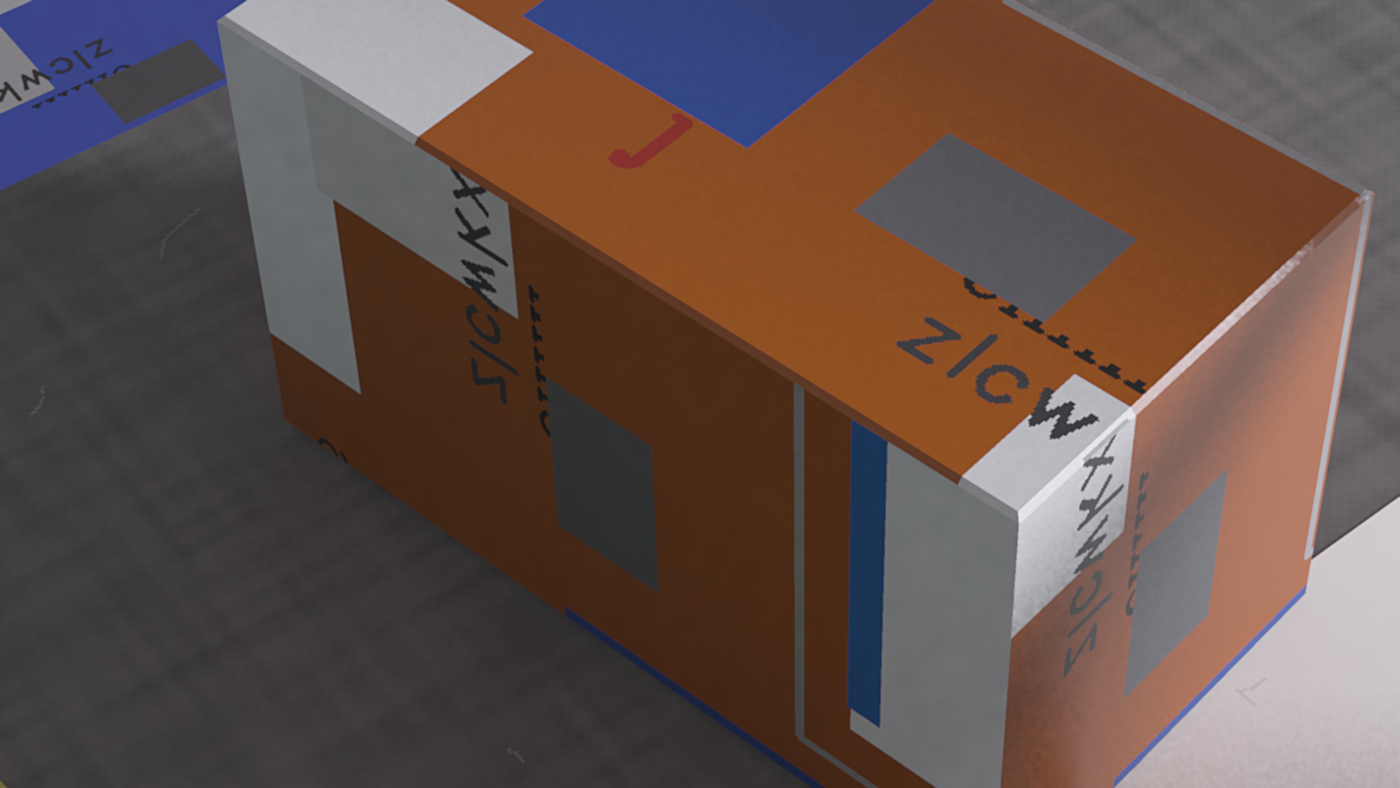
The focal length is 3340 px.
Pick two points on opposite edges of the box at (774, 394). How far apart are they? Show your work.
True span ≈ 15.0 cm
Edges: (280, 394), (1339, 394)
Span in pixels = 1339 − 280 = 1059 px
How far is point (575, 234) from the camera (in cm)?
39.6
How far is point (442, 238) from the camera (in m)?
0.417
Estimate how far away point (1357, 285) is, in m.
0.410
